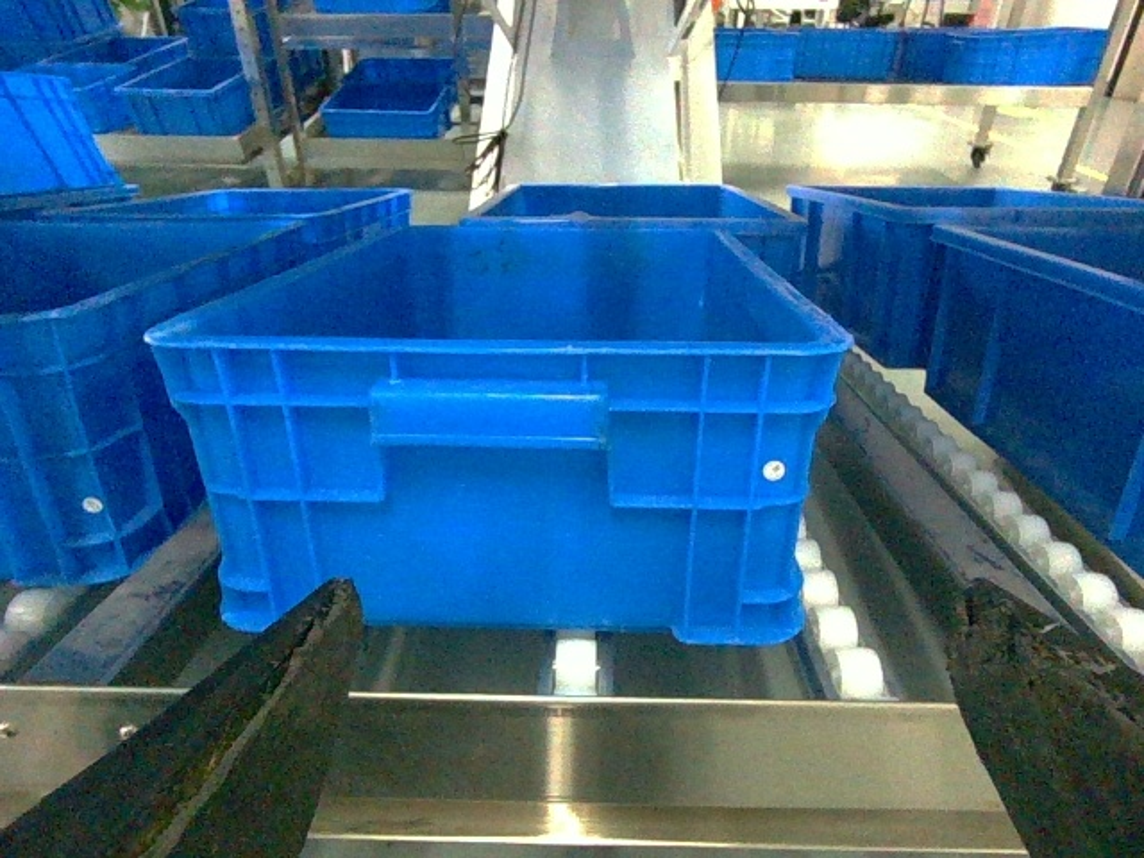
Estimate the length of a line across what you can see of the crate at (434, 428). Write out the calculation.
True size ≈ 28.9 cm
Edge pixels: (187, 422), (813, 439)
Apparent size = √((813 - 187)² + (439 - 422)²) = 626 px
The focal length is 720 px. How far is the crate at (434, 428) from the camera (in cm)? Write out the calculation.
Depth = focal length · true size / apparent size = 720 · 28.9 / 626 = 33.2 cm
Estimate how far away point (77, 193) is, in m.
0.977
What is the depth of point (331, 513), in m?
0.351
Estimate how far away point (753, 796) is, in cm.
33.9
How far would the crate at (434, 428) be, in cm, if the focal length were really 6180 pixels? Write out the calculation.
Depth = focal length · true size / apparent size = 6180 · 28.9 / 626 = 285.3 cm
